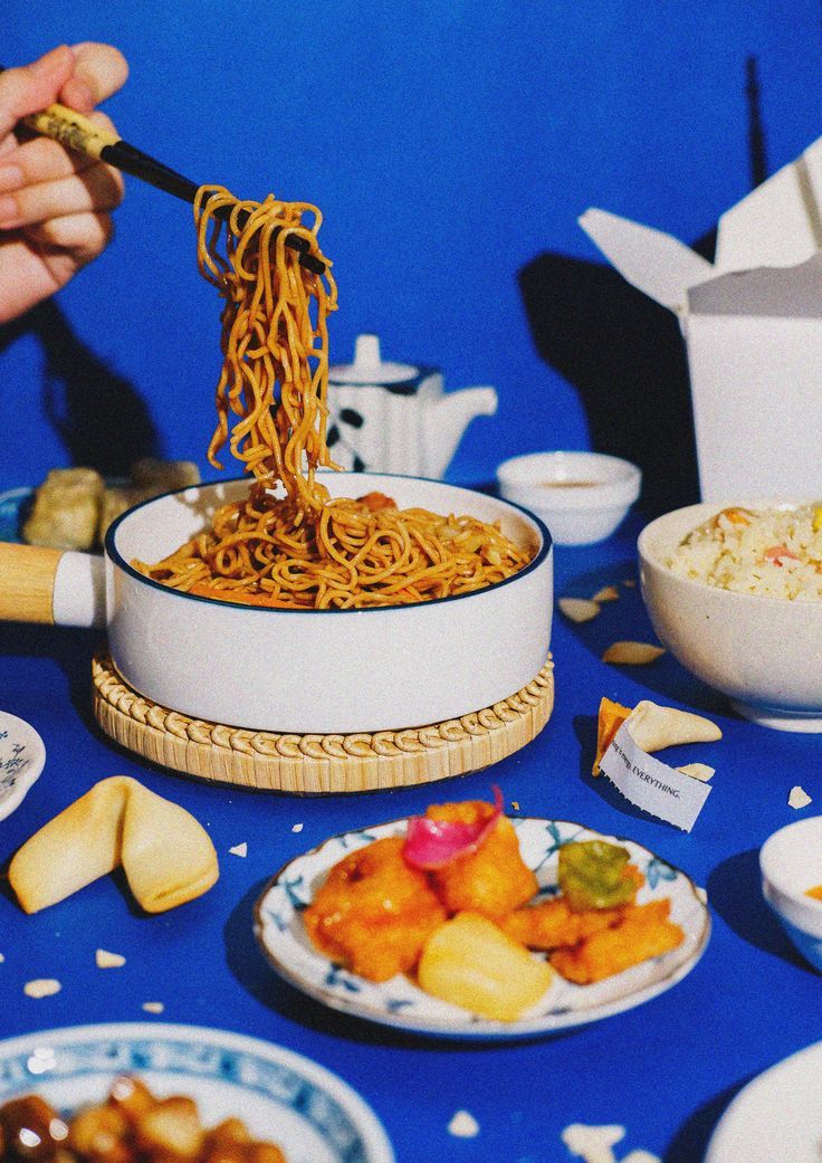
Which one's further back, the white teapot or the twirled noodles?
white teapot
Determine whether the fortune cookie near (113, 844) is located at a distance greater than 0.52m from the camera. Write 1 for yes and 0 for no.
1
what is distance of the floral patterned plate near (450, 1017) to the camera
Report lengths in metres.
0.565
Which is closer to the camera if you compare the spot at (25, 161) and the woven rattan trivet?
woven rattan trivet
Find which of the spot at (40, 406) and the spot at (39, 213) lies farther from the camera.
spot at (40, 406)
